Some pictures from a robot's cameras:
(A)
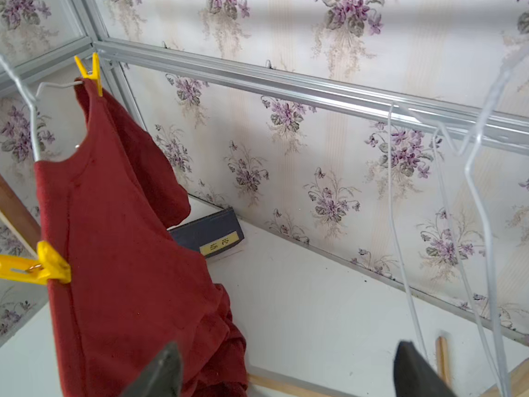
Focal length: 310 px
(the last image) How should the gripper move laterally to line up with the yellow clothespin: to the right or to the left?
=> left
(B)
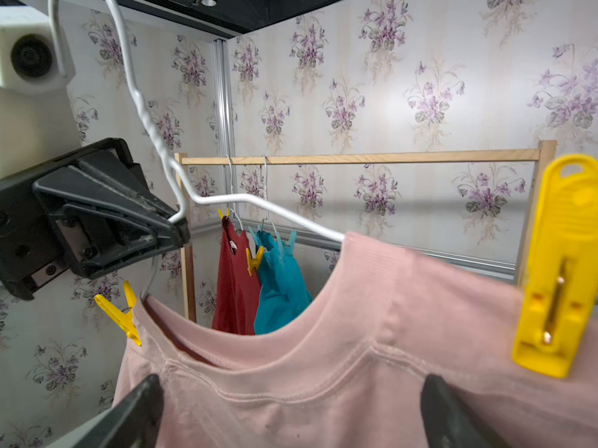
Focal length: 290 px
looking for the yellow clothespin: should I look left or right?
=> right
